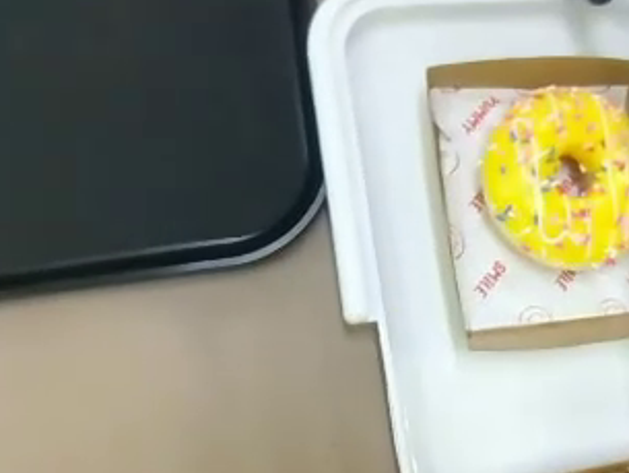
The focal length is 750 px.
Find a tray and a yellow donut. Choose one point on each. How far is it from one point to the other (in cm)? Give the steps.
Tray: at (485, 424), depth ≈ 36.8 cm
Yellow donut: at (568, 176), depth ≈ 36.7 cm
Gap in the image plane ≈ 13.1 cm
Depth gap = 36.8 - 36.7 = 0.1 cm
Straight-line distance = √(gap in the image plane² + depth gap²) = √(13.1² + 0.1²) = 13.1 cm
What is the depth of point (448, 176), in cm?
38.2
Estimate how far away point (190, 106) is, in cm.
37.2
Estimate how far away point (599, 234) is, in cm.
35.7
